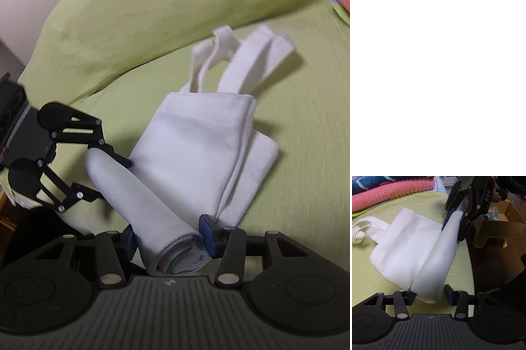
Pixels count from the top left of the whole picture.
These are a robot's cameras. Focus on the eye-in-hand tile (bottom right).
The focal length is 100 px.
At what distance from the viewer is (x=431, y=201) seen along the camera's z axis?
309 mm

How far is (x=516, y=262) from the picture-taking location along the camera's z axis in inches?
22.47

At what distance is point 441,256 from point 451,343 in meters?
0.113

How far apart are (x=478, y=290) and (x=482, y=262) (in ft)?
0.604

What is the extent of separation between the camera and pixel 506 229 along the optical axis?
1.391 ft

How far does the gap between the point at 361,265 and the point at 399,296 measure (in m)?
0.201

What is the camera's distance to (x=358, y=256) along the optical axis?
0.219m

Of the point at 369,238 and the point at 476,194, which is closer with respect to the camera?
the point at 476,194

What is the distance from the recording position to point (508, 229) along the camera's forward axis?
421mm

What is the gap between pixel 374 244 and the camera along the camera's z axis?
0.230 meters

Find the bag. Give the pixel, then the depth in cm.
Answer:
(410, 242), 19.0 cm

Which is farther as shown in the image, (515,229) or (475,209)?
(515,229)

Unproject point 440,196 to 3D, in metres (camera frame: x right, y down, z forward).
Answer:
(0.008, -0.260, 0.331)

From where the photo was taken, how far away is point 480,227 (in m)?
0.434

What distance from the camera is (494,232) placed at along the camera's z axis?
457 millimetres

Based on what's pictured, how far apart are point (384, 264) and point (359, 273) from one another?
10.2 centimetres

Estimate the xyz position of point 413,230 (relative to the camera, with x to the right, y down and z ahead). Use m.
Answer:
(-0.053, -0.070, 0.198)

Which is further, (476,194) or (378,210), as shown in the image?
(378,210)
